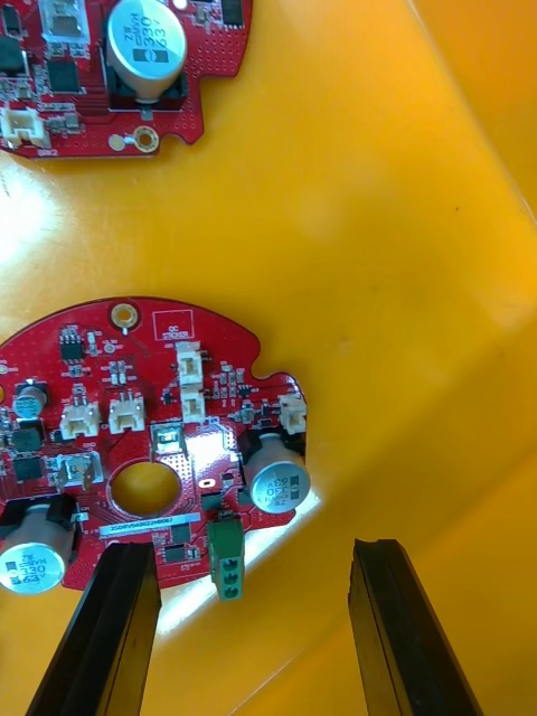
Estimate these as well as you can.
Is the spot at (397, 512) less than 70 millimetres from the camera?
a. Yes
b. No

b. No

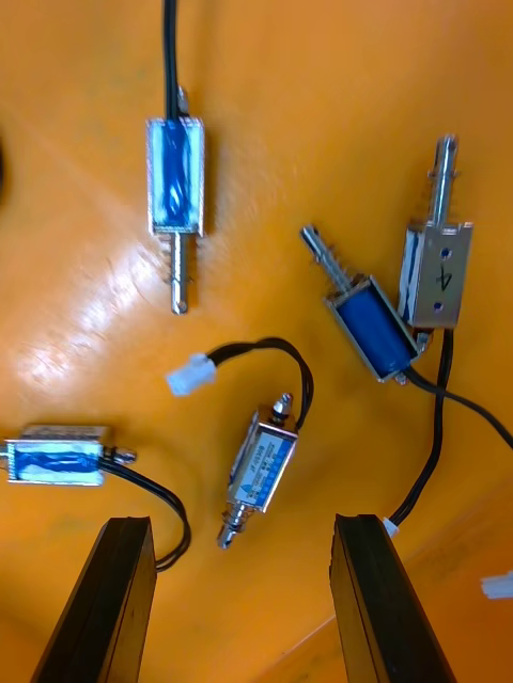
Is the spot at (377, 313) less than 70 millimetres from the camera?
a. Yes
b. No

b. No

